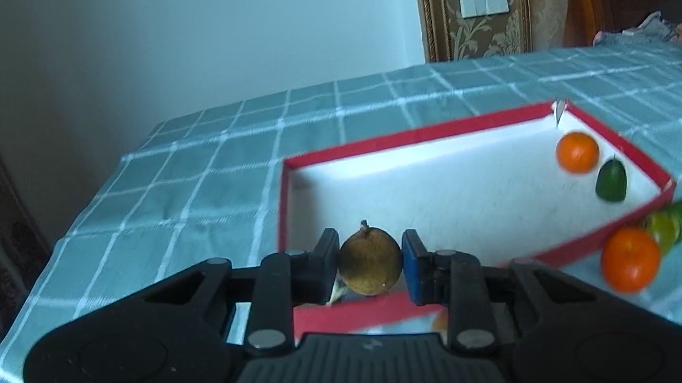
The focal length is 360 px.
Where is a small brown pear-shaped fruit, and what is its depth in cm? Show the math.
Position in the image: (370, 260)
Endpoints: (349, 287), (391, 236)
Apparent span = sqrt((391 - 349)^2 + (287 - 236)^2) = 66 px
Real span: about 2.8 cm
Depth = focal length * real span / apparent span = 360 * 2.8 / 66 = 15.3 cm
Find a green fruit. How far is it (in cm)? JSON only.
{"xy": [611, 178], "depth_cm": 25.2}
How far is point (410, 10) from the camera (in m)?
0.871
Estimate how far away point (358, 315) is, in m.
0.186
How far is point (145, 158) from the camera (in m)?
0.489
